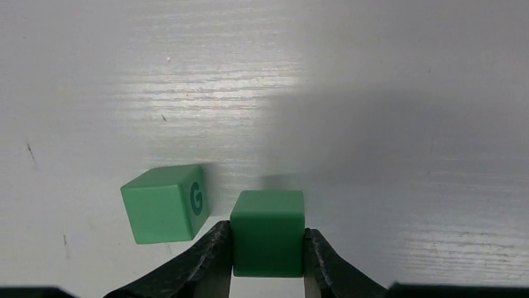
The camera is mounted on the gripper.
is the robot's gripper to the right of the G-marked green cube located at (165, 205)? yes
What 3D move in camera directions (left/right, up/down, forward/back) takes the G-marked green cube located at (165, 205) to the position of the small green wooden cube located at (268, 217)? right: 47 mm, down: 4 mm, back: 16 mm
